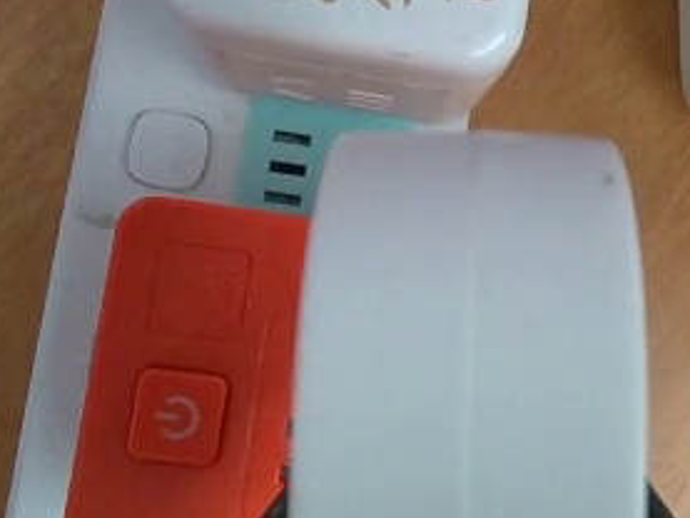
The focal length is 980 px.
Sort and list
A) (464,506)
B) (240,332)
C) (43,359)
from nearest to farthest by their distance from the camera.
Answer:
(464,506), (240,332), (43,359)

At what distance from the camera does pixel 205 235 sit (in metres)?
0.141

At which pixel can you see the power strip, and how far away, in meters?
(135, 63), 0.200 meters

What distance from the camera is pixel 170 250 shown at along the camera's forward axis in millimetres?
141

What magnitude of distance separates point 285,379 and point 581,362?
8.8cm

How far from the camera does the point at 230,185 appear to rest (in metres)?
0.200

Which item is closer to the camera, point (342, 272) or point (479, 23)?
point (342, 272)

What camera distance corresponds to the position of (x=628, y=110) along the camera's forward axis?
234 mm

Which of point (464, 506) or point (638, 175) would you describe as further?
point (638, 175)

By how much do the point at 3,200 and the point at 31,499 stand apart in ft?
0.221

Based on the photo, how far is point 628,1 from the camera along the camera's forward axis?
9.23 inches

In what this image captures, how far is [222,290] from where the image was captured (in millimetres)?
141

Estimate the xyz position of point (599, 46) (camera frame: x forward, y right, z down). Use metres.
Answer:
(0.234, 0.063, -0.053)

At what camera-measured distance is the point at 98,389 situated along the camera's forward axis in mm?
141

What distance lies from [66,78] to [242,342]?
0.372 feet

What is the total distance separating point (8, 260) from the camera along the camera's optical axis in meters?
0.227

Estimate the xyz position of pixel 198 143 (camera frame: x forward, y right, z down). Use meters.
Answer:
(0.200, -0.029, -0.024)
